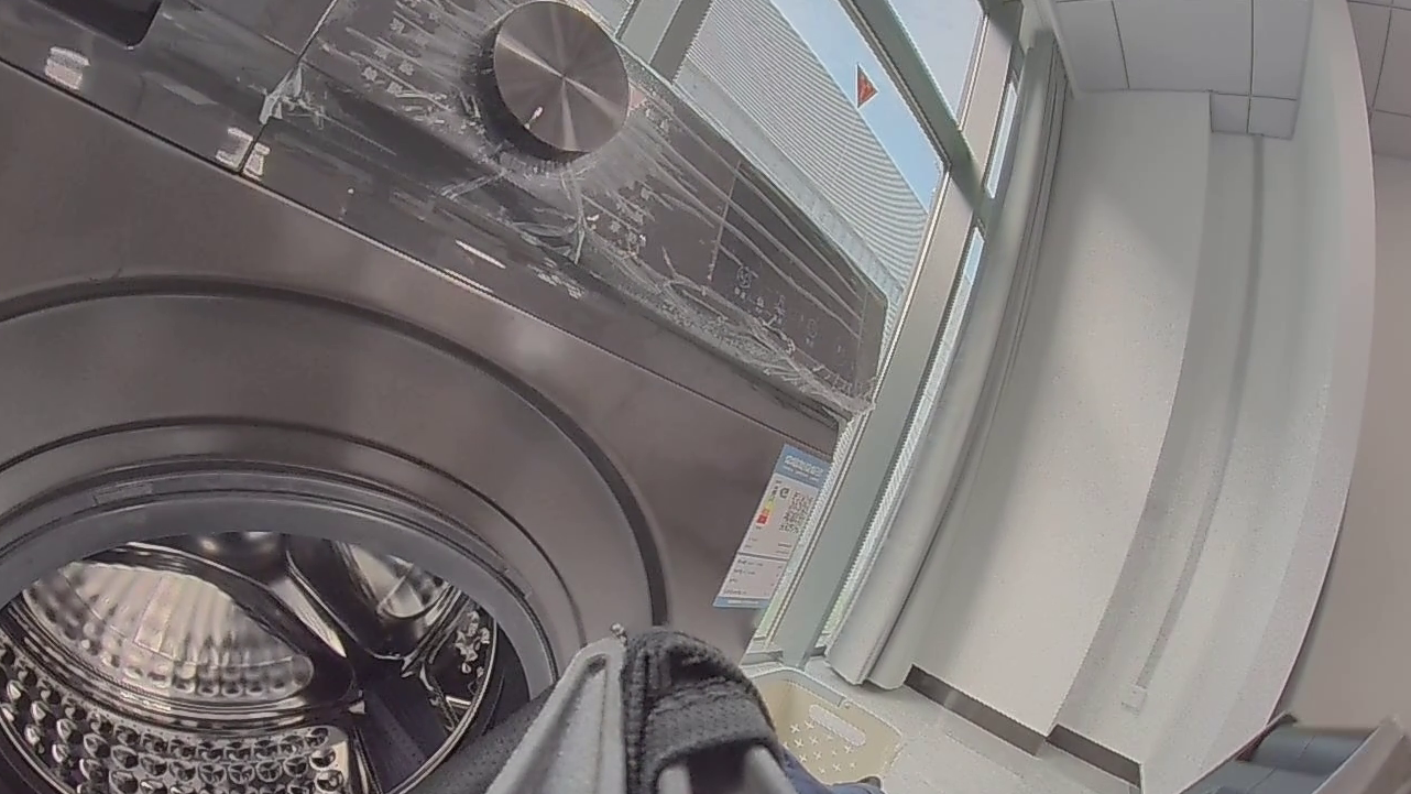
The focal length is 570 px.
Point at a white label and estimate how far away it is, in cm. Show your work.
Location: (800, 474)
Edges: (740, 607), (809, 454)
Apparent size = sqrt((809 - 740)^2 + (607 - 454)^2) = 168 px
Real size: about 10.9 cm
Depth = focal length * real size / apparent size = 570 * 10.9 / 168 = 37.0 cm
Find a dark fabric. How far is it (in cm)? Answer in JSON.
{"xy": [698, 703], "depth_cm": 7.3}
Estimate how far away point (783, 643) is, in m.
1.927
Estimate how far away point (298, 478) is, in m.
0.187
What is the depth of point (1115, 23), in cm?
178.9
